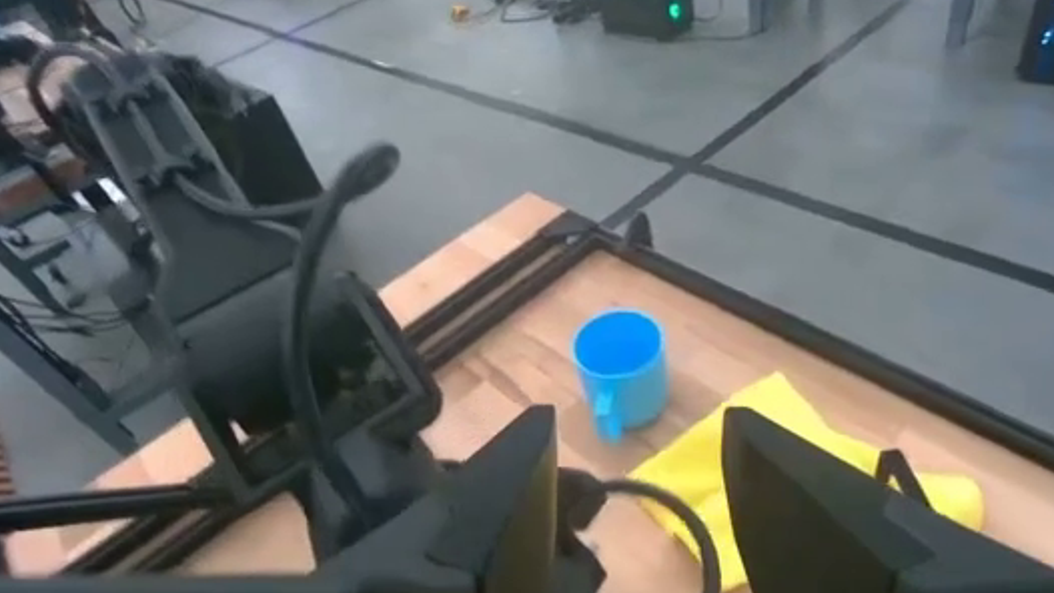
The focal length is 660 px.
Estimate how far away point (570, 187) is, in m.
2.881
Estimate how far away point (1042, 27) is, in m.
2.741
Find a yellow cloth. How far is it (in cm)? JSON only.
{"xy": [684, 469], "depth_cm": 59.3}
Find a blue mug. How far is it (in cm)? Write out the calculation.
Position in the image: (618, 349)
Endpoints: (608, 311), (641, 424)
Size in pixels = sqrt((641 - 608)^2 + (424 - 311)^2) = 118 px
Physical size: about 11.6 cm
Distance from the camera = focal length * physical size / size in pixels = 660 * 11.6 / 118 = 64.9 cm
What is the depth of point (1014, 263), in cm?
202.7
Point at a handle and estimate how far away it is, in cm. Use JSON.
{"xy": [604, 403], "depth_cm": 60.2}
